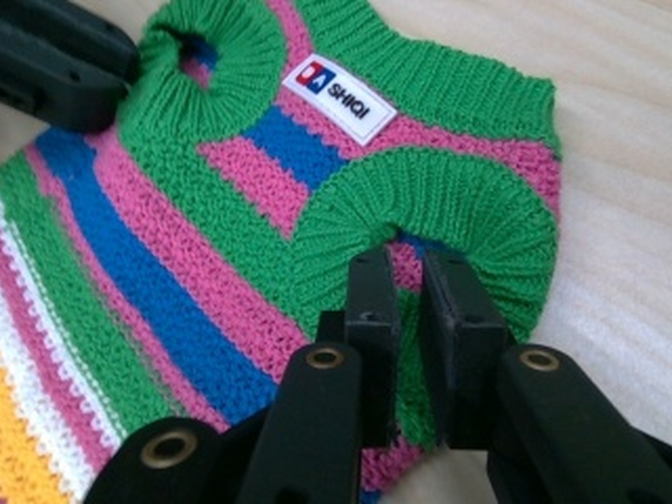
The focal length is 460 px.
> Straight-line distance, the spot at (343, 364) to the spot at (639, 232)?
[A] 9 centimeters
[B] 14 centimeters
A
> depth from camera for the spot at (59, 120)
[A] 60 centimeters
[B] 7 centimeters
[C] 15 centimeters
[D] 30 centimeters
C
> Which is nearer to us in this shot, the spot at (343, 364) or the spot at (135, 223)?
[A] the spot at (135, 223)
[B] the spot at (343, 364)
B
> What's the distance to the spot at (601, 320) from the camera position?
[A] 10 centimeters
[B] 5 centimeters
A
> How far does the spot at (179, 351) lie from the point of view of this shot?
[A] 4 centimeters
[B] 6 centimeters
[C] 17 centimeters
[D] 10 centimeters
D
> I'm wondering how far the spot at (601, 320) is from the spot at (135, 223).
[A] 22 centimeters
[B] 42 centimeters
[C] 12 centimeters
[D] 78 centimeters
C
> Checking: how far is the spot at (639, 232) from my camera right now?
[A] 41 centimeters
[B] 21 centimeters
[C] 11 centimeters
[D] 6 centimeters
C
